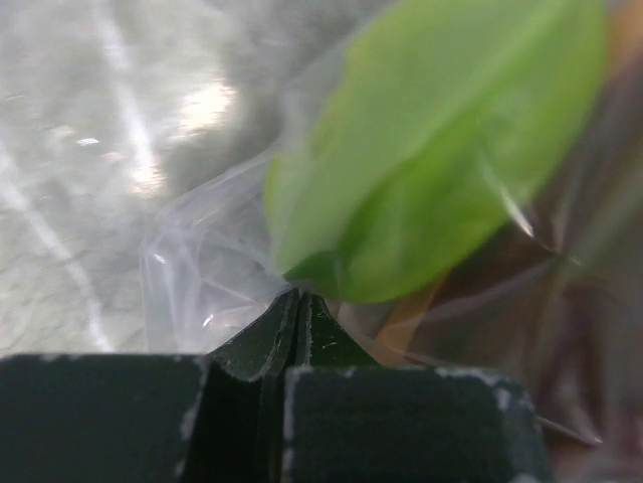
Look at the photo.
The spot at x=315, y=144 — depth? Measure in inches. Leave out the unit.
5.2
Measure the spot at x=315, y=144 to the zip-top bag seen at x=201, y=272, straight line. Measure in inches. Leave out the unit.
2.5
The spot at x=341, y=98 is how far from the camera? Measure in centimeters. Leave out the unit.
12.7
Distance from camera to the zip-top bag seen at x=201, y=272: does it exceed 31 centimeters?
nope
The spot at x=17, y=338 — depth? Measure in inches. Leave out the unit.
5.8
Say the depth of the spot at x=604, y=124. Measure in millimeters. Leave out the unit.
137
